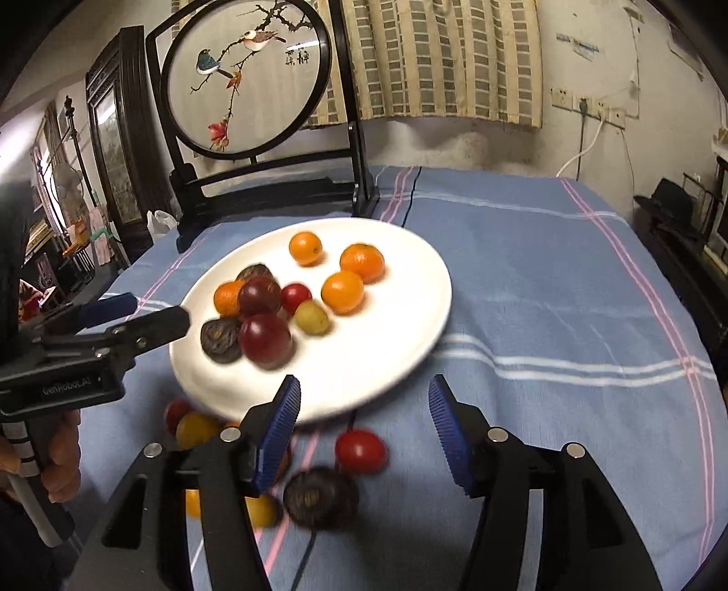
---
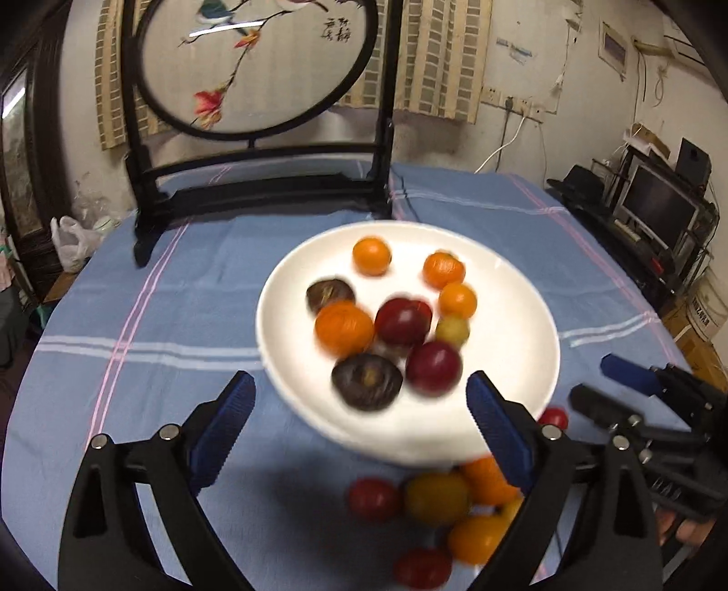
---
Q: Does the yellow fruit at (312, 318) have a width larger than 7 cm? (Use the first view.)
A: No
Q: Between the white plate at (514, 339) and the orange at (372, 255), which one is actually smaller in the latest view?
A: The orange
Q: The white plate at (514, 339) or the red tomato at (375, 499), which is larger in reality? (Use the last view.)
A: The white plate
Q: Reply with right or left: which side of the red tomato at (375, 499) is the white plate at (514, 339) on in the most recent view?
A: Right
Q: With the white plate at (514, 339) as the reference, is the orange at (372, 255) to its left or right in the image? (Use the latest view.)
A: Left
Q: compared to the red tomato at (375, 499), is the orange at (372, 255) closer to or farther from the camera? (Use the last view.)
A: Farther
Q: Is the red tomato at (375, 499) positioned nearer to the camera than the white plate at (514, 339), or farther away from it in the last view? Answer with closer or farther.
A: Closer
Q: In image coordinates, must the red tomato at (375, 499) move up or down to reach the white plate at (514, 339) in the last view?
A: Up
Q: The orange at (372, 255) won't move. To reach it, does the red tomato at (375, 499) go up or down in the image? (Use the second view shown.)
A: Up
